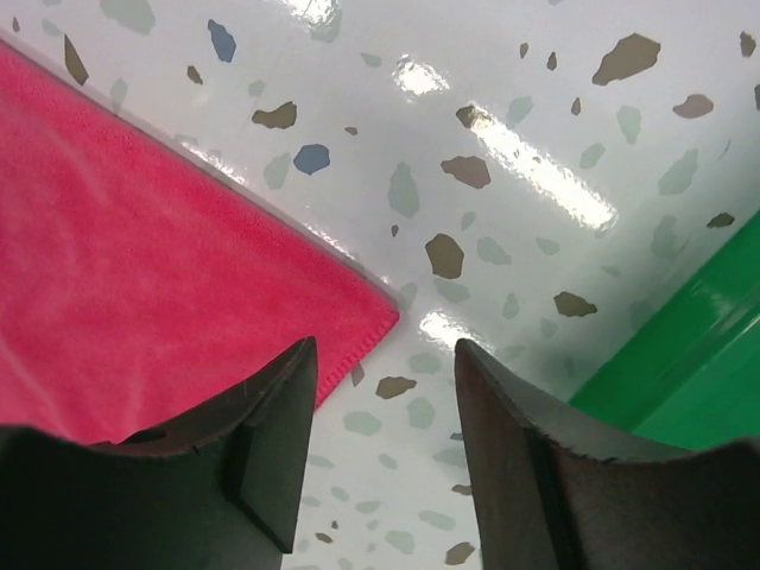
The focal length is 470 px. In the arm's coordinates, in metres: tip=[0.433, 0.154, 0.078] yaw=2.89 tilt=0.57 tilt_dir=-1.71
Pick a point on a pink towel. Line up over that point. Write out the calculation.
Pink towel: at (151, 287)
Going straight down, the gripper lands at: (396, 286)
Offset right in the picture ≈ -0.116 m
Offset up in the picture ≈ -0.003 m
Picture right, in the arm's axes = (cos(yaw), sin(yaw)) = (cos(2.89), sin(2.89)) = (-0.969, 0.249)
Picture up, in the arm's axes = (-sin(yaw), cos(yaw)) = (-0.249, -0.969)
Move = offset right × picture right + offset up × picture up = -0.116 × (-0.969, 0.249) + (-0.003) × (-0.249, -0.969) = (0.113, -0.026) m
Goal = tip + move = (0.433, 0.154) + (0.113, -0.026) = (0.546, 0.128) m
Distance to move = √(0.113² + (-0.026)²) = 0.116 m
Lined up to begin with (within 0.02 m)? 0.116 ≥ 0.02, so no
